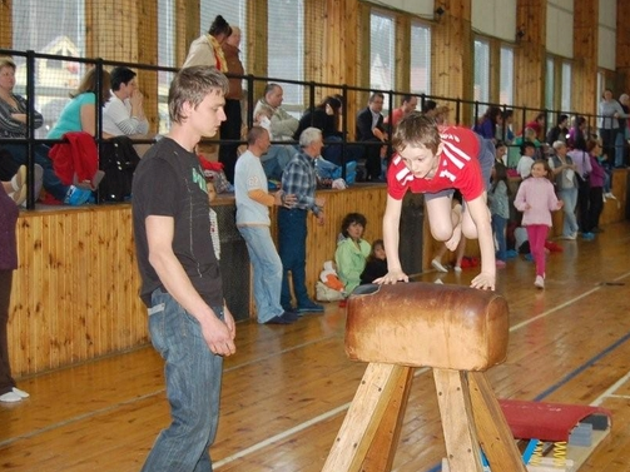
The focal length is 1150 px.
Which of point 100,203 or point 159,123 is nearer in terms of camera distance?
point 100,203

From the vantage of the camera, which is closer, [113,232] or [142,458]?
[142,458]

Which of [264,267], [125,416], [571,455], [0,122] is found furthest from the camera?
[264,267]

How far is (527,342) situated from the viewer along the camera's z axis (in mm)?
10314

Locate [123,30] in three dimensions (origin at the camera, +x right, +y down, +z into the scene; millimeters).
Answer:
(-1882, -2021, 11447)

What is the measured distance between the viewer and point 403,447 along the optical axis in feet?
22.3

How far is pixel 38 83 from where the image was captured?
10.7m

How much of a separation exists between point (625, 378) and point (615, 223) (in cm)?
1731

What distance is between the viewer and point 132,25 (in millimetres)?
11506

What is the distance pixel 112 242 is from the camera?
31.0 feet

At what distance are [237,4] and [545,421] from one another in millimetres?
9402

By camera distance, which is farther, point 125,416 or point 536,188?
point 536,188

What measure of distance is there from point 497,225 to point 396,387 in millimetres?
11720

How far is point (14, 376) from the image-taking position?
8.49 meters

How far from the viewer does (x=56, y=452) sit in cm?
664

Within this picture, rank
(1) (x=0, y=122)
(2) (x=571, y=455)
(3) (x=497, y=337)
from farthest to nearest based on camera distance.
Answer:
1. (1) (x=0, y=122)
2. (2) (x=571, y=455)
3. (3) (x=497, y=337)

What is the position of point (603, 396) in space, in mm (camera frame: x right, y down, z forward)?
(2080, 1158, 8166)

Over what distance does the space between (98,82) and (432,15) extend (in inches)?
459

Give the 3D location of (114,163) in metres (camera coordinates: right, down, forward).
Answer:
(-1.66, -0.60, 9.66)

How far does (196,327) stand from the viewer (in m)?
4.24

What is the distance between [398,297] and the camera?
501cm

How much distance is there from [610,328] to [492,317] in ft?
21.8

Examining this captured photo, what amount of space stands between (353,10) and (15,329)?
8.92 meters
